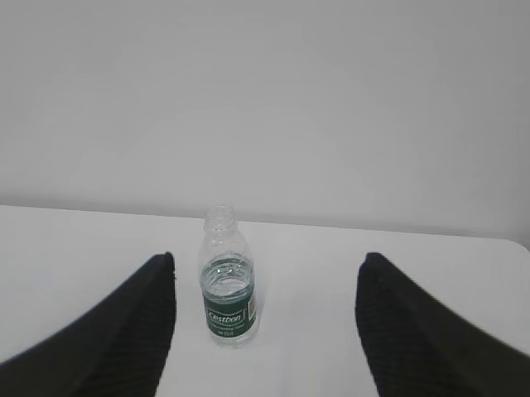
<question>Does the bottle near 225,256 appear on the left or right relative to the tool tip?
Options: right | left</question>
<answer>left</answer>
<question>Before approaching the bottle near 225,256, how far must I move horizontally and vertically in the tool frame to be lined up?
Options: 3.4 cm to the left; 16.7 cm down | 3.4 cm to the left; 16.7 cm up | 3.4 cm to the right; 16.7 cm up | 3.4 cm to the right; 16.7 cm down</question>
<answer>3.4 cm to the left; 16.7 cm down</answer>
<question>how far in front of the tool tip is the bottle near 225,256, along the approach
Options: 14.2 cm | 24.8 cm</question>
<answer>24.8 cm</answer>
